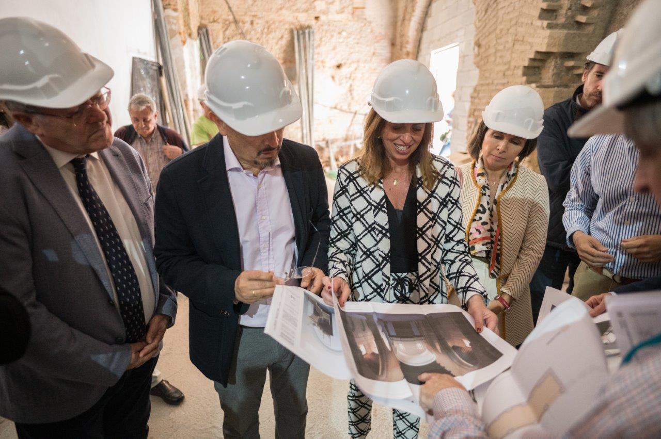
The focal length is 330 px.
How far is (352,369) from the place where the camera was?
34.6 inches

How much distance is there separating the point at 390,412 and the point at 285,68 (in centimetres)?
862

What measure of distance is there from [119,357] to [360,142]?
30.8ft

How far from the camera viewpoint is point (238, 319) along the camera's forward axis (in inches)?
54.5

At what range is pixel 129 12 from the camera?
4582mm

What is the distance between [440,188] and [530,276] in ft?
2.97

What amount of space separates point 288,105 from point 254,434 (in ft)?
5.02

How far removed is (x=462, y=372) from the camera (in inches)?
39.3

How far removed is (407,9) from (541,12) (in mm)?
5653

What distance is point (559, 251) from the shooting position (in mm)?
2480

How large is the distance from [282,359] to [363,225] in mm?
721

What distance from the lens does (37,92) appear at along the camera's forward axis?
3.31ft

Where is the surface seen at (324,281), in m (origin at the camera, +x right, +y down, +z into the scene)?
(-0.03, 0.26, 1.38)

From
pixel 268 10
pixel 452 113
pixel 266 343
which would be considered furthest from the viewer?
pixel 268 10

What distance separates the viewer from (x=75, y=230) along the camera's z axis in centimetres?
111

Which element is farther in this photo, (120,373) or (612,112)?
(120,373)

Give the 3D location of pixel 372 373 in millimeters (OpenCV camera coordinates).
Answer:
(121, 443, 958)

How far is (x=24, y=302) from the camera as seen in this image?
994 millimetres

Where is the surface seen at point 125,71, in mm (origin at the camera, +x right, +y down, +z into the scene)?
(-2696, -1945, 4391)

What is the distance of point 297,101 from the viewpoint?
1.35 metres

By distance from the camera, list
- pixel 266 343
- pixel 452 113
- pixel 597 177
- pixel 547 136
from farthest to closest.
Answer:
1. pixel 452 113
2. pixel 547 136
3. pixel 597 177
4. pixel 266 343

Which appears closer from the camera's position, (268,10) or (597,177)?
(597,177)

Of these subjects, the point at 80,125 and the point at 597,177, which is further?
the point at 597,177
